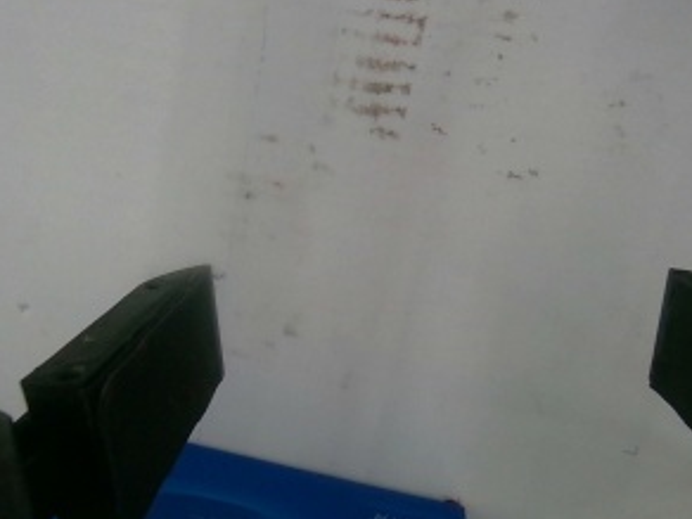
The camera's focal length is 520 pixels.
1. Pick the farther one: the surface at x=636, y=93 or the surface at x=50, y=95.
The surface at x=50, y=95.
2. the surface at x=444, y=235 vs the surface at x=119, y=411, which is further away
The surface at x=444, y=235.
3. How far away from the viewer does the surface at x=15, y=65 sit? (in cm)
28.2 cm.
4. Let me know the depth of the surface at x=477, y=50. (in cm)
24.7 cm.
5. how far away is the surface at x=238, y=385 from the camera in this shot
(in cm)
29.7 cm.
